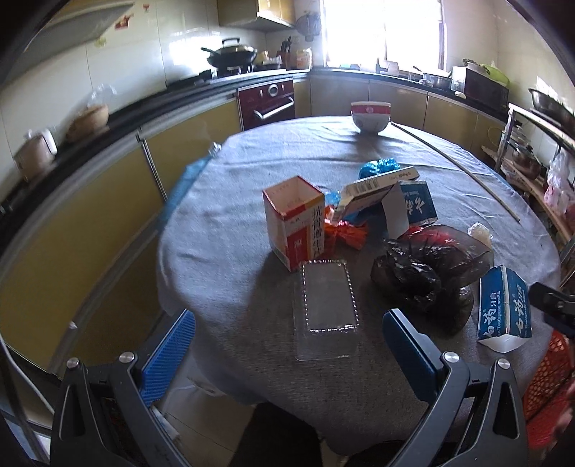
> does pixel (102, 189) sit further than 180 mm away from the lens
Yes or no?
Yes.
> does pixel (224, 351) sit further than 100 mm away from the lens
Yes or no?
Yes.
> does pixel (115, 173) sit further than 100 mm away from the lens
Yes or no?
Yes.
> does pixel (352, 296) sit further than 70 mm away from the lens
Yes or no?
Yes.
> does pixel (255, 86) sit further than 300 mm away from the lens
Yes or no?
Yes.
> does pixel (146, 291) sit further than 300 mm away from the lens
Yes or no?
Yes.
